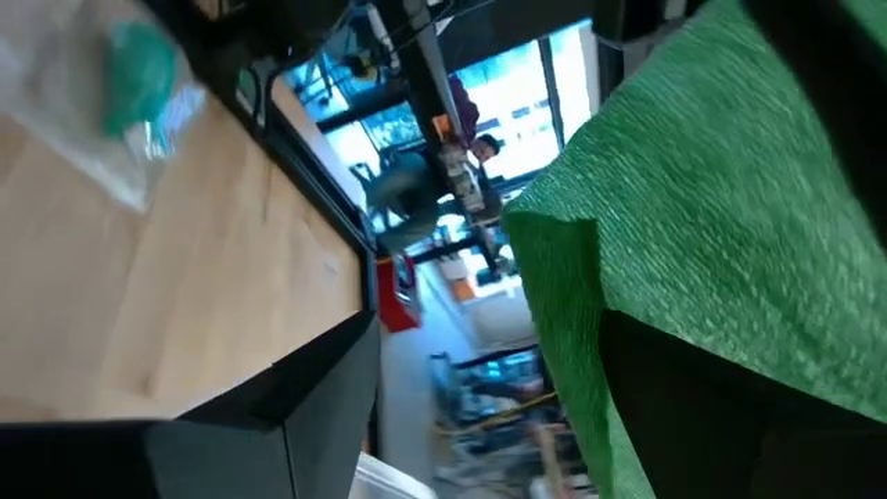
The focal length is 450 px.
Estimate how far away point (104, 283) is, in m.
0.294
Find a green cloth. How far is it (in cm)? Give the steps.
Position in the image: (688, 226)
Edge pixels: (530, 300), (852, 193)
Size in pixels = √((852 − 530)² + (300 − 193)²) = 339 px
Real size ≈ 8.0 cm
Distance from the camera = focal length × real size ÷ size in pixels = 450 × 8.0 ÷ 339 = 10.6 cm
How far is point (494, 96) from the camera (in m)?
3.474
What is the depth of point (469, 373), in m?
3.866
